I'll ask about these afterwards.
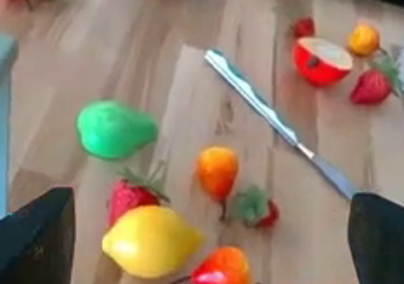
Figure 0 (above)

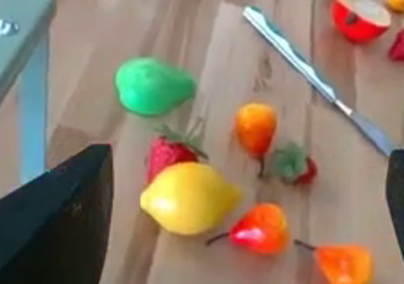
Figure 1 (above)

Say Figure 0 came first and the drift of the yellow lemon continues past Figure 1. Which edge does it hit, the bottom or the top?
the top
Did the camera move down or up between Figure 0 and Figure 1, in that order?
down
